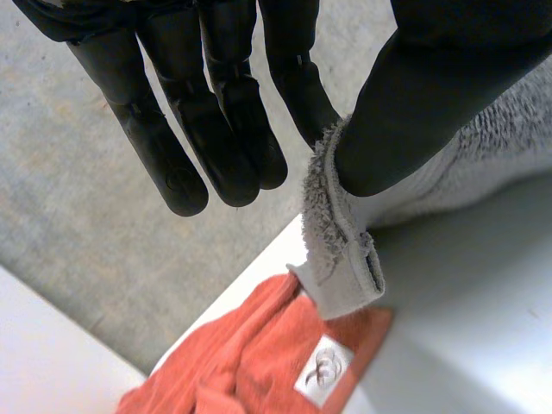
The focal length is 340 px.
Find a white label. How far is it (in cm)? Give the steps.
Pixel: (330, 358)
Edge pixels: (306, 397), (339, 344)
Size in pixels = √((339 − 306)² + (397 − 344)²) = 62 px
Physical size ≈ 5.2 cm
Distance = focal length × physical size ÷ size in pixels = 340 × 5.2 ÷ 62 = 28.5 cm
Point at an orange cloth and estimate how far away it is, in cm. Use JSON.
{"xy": [238, 366], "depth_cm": 36.4}
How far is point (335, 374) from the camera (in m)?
0.280
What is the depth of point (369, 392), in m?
0.250
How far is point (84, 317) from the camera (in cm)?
62.6
